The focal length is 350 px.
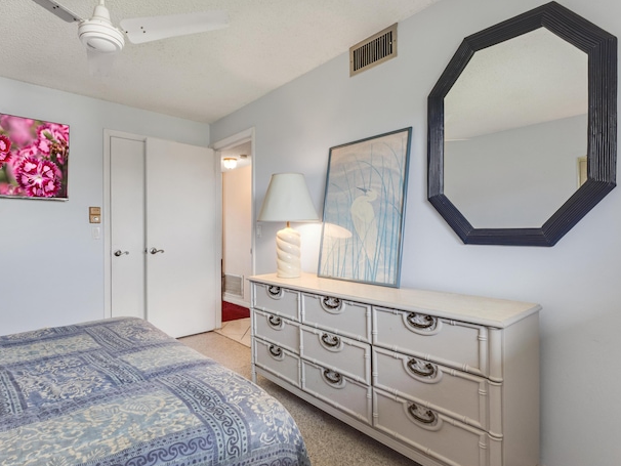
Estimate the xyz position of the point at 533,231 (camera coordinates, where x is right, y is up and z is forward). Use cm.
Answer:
(97, 0, 154)

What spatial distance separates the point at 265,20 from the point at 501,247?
5.87 feet

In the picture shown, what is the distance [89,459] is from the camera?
728mm

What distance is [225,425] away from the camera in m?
0.88

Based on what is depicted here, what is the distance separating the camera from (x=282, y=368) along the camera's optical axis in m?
2.22

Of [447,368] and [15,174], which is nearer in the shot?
[447,368]

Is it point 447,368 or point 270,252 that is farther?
point 270,252

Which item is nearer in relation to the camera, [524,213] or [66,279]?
[524,213]

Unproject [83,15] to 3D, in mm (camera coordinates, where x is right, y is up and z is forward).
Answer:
(-1280, 1224, 1966)

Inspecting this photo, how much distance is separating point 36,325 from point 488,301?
3.32 metres

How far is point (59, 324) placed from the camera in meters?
2.95

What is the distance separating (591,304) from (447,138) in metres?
0.98

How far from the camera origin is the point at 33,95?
2866 mm

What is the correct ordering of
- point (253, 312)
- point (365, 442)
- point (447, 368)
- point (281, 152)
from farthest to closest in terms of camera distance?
point (281, 152), point (253, 312), point (365, 442), point (447, 368)

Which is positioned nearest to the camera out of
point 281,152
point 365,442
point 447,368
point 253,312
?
point 447,368

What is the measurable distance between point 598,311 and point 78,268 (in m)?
3.59

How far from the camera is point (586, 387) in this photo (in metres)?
1.42

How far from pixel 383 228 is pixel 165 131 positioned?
2754mm

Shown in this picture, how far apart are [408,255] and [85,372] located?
1.61m

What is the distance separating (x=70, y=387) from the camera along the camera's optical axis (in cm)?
106

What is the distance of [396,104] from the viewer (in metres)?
2.10

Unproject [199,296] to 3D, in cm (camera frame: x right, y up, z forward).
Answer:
(-119, -68, 372)

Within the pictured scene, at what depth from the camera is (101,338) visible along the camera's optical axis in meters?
1.55
